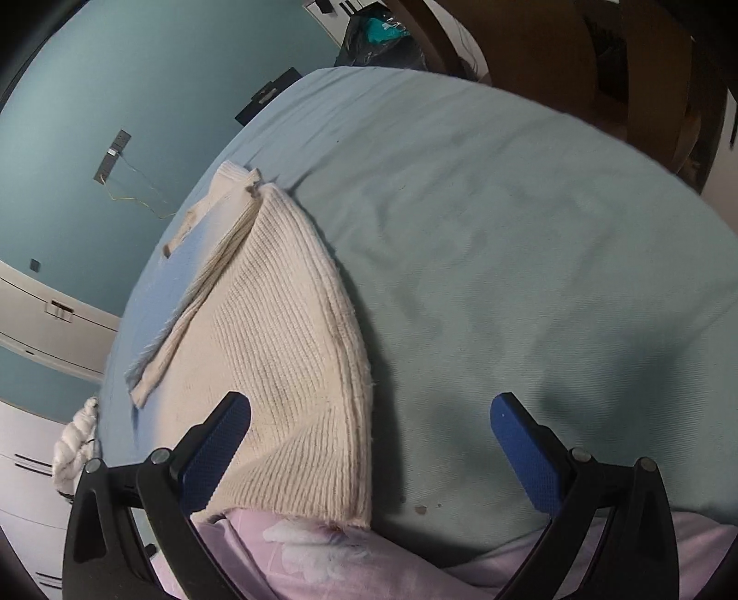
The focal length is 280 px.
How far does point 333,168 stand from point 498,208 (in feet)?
0.630

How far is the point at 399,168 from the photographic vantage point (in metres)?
0.238

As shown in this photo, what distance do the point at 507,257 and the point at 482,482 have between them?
0.457ft

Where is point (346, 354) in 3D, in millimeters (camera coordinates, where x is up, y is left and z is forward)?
(-26, 14, 181)

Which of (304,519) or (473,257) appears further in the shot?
(473,257)

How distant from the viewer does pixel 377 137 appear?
26.6 centimetres

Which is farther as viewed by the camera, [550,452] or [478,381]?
[478,381]

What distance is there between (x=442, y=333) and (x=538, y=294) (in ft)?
0.217

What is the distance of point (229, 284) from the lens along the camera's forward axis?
27.5 centimetres

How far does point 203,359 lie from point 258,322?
9.6cm

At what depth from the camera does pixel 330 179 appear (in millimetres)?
281

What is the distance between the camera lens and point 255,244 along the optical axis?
0.266 m

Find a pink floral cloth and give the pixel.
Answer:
(369, 563)

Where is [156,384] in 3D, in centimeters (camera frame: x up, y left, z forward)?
(-10.6, 31.4, 32.6)

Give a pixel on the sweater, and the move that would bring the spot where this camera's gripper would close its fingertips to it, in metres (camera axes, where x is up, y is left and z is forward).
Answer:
(285, 369), offset (-0.007, 0.064, 0.078)

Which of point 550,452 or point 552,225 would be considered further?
point 552,225

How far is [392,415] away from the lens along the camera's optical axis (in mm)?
171

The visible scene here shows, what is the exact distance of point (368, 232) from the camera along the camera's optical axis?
0.752 ft

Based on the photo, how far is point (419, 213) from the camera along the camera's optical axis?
211 millimetres
